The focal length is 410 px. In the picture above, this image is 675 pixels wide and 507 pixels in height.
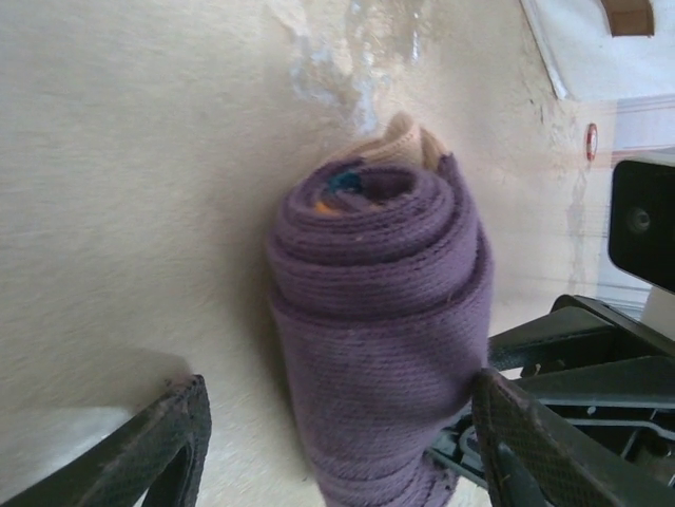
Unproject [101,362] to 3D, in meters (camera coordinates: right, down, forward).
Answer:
(-0.046, 0.022, 0.080)

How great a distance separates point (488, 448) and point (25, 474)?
8.7cm

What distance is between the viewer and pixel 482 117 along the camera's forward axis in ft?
0.700

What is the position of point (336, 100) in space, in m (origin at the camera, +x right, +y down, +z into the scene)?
(0.001, -0.046, 0.126)

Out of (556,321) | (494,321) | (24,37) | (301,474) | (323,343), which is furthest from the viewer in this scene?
(494,321)

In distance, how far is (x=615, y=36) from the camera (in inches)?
9.21

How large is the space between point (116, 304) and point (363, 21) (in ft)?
0.369

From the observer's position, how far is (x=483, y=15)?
0.670ft

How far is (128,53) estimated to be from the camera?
0.079 m

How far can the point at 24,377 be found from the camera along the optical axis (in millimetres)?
71

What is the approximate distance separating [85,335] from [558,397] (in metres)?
0.116

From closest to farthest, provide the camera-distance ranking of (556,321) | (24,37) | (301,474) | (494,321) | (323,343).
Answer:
(24,37) → (323,343) → (301,474) → (556,321) → (494,321)

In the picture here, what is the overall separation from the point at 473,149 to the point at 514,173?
6.9 cm

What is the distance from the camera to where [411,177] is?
95 millimetres

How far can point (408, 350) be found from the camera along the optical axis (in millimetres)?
86

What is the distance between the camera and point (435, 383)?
3.55 inches

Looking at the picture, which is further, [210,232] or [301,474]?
[301,474]

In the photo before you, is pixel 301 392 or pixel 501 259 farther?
pixel 501 259

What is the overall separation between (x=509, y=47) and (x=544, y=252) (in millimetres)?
172

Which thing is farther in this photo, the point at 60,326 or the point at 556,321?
the point at 556,321

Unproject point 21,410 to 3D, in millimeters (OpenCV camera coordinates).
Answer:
(-54, 28, 71)

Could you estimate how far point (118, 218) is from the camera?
80mm
